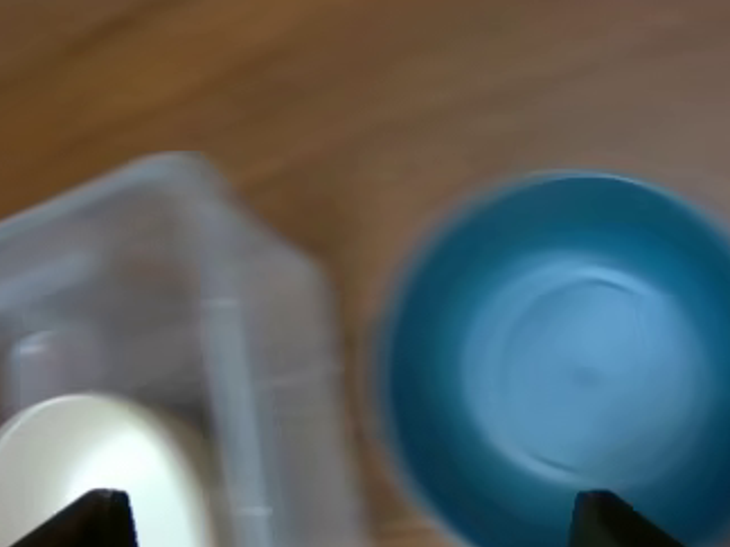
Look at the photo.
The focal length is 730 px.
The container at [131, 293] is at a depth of 44.0 cm.
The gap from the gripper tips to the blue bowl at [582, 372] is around 28.1 cm.
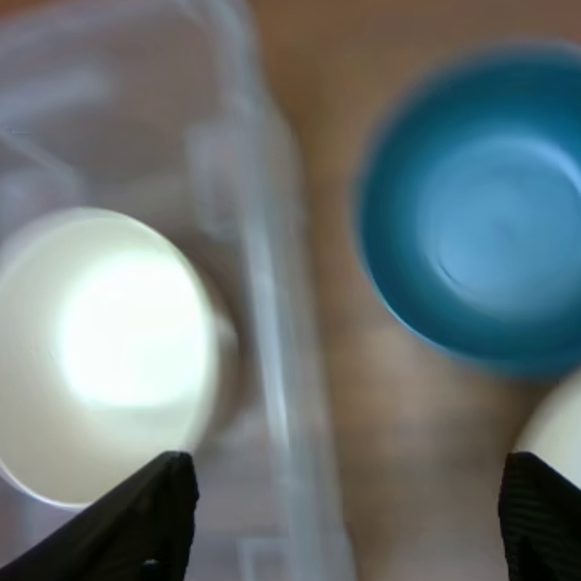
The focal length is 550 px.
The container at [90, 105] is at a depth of 33.1 cm.
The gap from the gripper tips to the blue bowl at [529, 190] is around 28.4 cm.
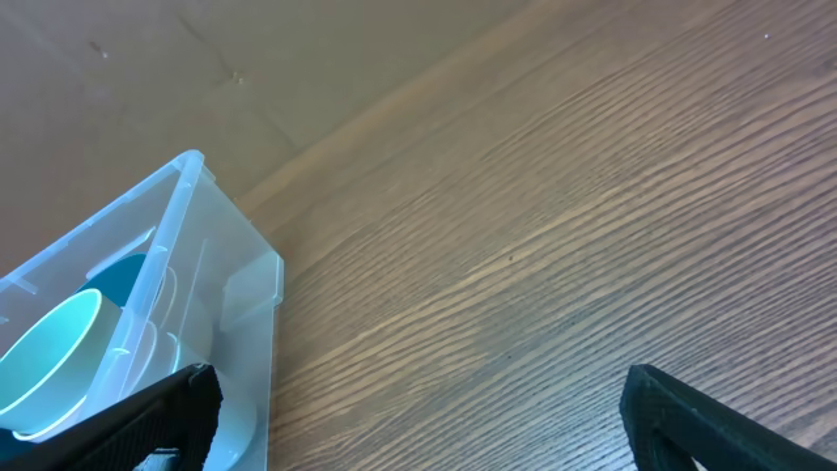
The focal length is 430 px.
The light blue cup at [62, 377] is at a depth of 20.5 cm.
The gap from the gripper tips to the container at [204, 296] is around 25.6 cm.
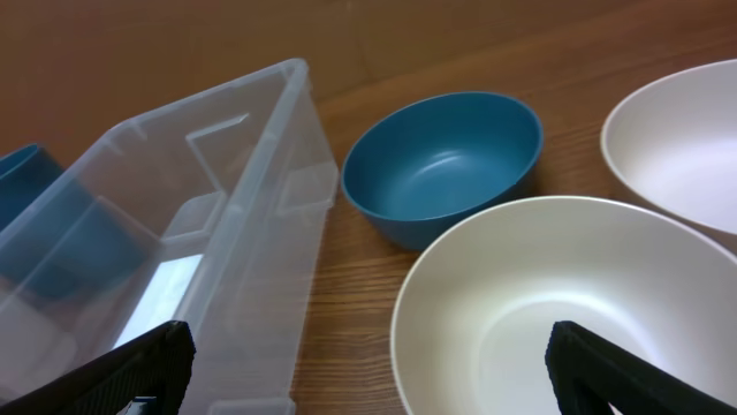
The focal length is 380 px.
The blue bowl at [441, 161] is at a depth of 38.5 cm.
